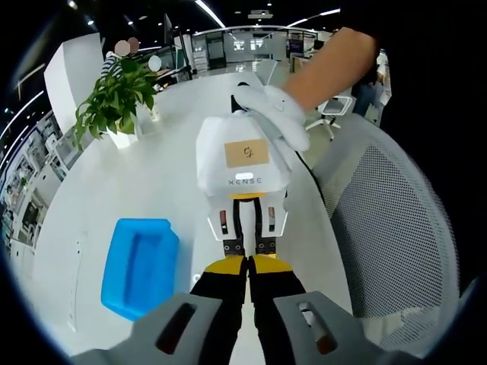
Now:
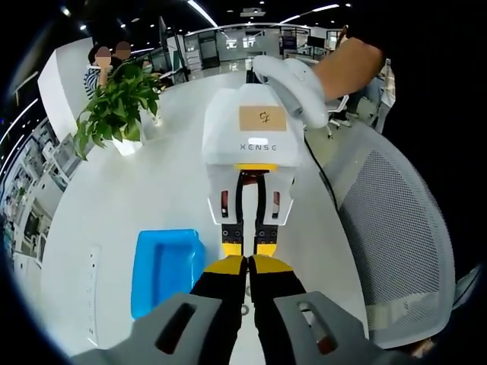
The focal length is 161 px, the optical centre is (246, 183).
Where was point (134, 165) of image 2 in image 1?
[128, 158]
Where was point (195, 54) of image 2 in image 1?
[202, 54]
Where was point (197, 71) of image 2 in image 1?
[203, 71]
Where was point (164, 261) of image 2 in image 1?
[140, 252]
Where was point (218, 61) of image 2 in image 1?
[224, 63]
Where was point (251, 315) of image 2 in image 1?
hidden
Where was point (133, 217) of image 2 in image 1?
[119, 206]
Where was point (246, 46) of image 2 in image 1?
[253, 48]
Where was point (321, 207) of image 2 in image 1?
[310, 206]
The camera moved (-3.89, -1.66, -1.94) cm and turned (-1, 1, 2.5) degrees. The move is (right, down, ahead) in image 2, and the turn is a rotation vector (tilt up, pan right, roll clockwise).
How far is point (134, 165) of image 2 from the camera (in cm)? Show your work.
Same point in image 1: (128, 158)
Lens distortion: too large to triangulate
Estimated depth ≈ 46.1 cm
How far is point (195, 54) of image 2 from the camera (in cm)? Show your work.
Same point in image 1: (202, 54)
Lens distortion: too large to triangulate
Estimated depth ≈ 422.8 cm
